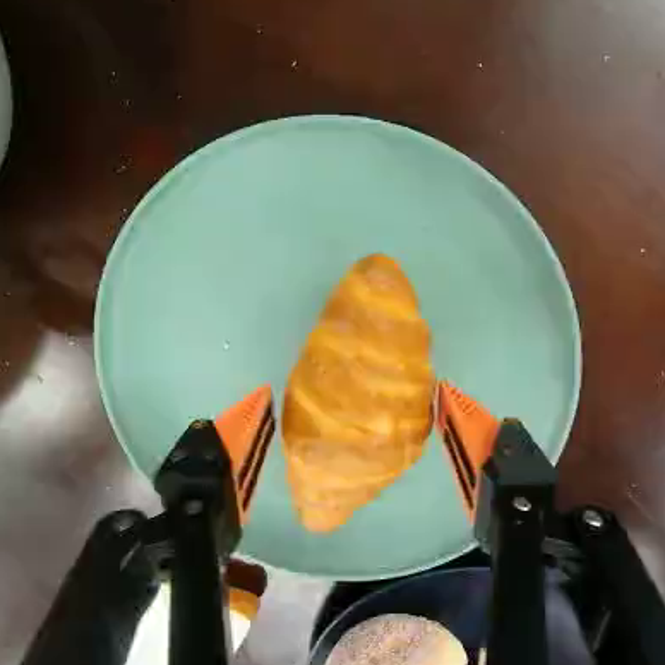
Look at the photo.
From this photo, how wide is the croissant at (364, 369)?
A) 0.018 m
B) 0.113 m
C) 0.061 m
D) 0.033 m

C

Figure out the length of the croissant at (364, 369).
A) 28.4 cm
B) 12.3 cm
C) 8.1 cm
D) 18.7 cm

B

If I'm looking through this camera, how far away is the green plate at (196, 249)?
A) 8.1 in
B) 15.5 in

A

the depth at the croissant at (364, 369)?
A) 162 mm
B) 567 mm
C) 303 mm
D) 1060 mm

A

